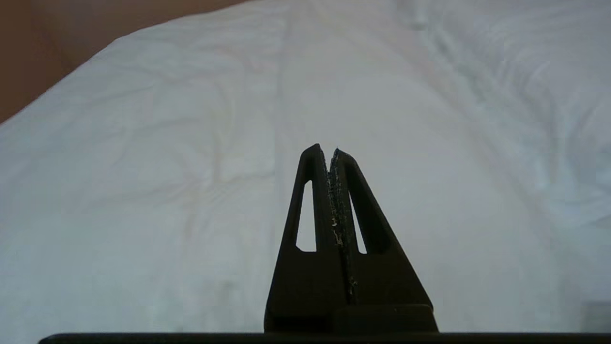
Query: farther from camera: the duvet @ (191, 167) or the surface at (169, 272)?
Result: the duvet @ (191, 167)
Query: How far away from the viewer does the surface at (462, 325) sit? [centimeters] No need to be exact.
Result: approximately 34 cm
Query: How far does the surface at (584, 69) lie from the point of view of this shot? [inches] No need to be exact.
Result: approximately 19 in
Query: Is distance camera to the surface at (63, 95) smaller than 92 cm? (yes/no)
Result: no
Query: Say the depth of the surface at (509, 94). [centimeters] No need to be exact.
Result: approximately 58 cm
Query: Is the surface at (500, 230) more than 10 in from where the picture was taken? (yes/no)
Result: yes
